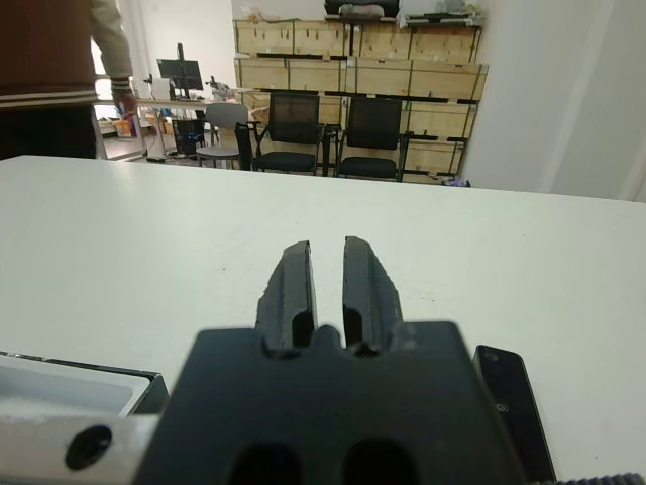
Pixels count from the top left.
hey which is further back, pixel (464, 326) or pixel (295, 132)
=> Pixel (295, 132).
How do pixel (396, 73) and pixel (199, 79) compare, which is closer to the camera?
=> Pixel (396, 73).
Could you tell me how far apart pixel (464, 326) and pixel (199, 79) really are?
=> 4.00 meters.
